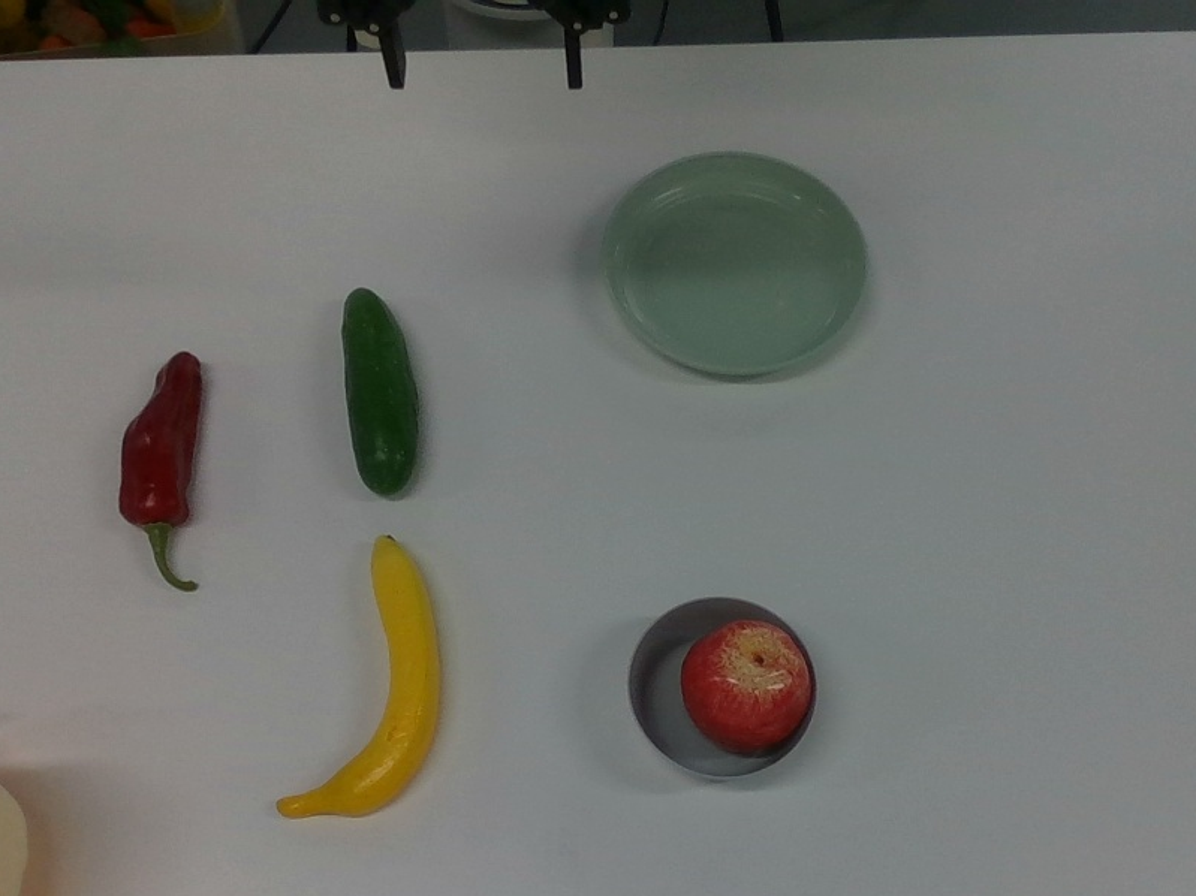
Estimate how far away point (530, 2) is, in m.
0.637
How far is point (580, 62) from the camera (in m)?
0.682
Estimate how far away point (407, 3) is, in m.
0.637
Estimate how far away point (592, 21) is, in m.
0.659
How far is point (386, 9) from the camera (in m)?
0.647
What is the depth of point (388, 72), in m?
0.684
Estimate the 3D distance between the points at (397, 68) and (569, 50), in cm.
9.1
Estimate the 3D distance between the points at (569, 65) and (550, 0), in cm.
4.7
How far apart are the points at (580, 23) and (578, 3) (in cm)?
1.0
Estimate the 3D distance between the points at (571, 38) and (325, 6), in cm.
12.0
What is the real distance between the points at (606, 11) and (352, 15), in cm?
12.6
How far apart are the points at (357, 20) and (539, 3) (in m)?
0.095
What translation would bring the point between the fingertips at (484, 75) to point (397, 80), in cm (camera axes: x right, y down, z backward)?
-4.4, 0.6, 1.0
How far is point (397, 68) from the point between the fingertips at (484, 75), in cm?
4.5
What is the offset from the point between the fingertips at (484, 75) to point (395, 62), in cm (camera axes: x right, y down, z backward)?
-4.4, -0.2, 1.4
